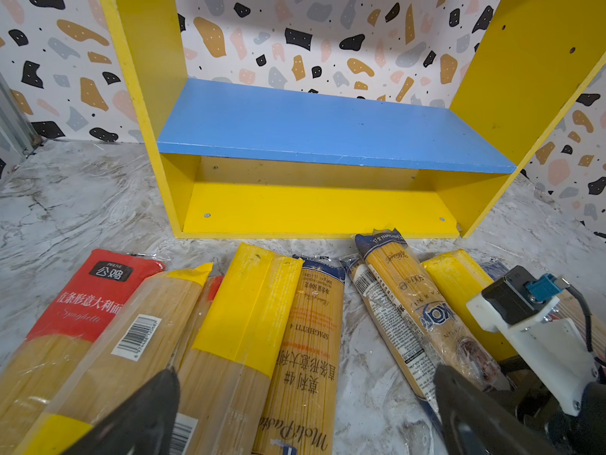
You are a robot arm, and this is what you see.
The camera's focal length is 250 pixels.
Of point <140, 29> and point <511, 263>, which lies nearer to the camera?
A. point <511, 263> B. point <140, 29>
Answer: B. point <140, 29>
If I'm looking through this camera, how far away is point <246, 44>?
A. 34.5 cm B. 49.6 cm C. 71.3 cm
Answer: B. 49.6 cm
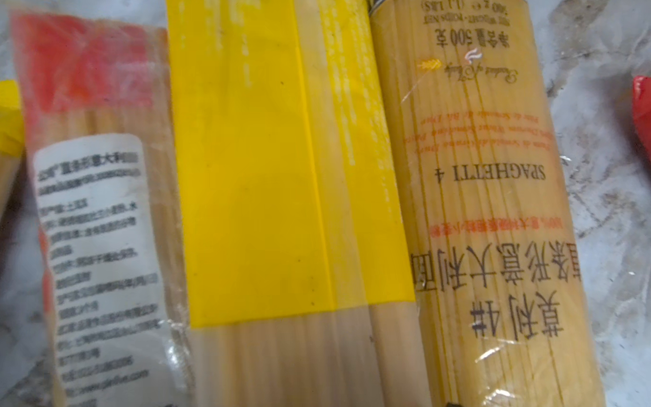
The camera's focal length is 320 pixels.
Of point <142, 91> and point <122, 344>, which lies nearer to the camera?
A. point <142, 91> B. point <122, 344>
Answer: B. point <122, 344>
If I'm looking through this camera, how far away is point <365, 301>?
A. 17.7 cm B. 5.1 cm C. 9.4 cm
Answer: C. 9.4 cm
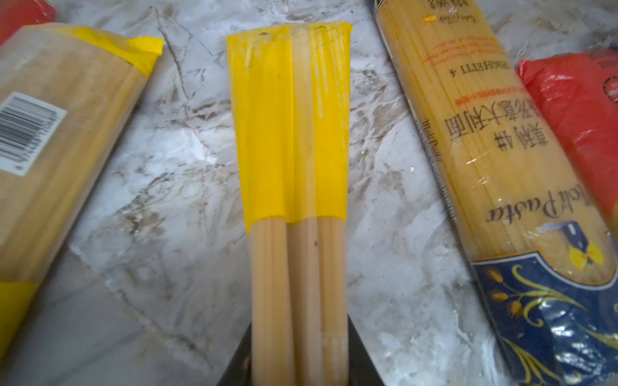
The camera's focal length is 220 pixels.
Of point <358, 361> and point <273, 57>, which lies nearer to the camera?
A. point <273, 57> B. point <358, 361>
Answer: B. point <358, 361>
If I'm looking through this camera, how far away is point <116, 364>?
A. 11.6 cm B. 25.0 cm
Answer: A. 11.6 cm
